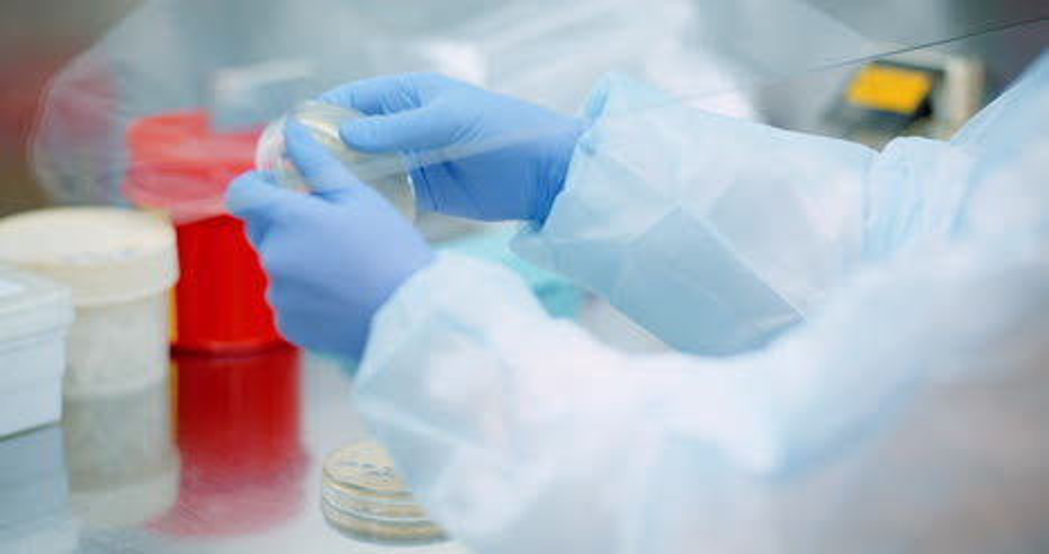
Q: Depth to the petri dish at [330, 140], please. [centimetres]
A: 124.5
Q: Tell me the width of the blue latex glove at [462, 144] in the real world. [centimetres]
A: 8.1
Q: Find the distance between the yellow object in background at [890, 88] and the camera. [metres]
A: 1.996
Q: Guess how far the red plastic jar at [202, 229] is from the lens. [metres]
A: 1.579
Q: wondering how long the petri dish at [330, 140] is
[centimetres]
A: 9.2
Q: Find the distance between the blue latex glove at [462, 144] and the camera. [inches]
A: 52.2
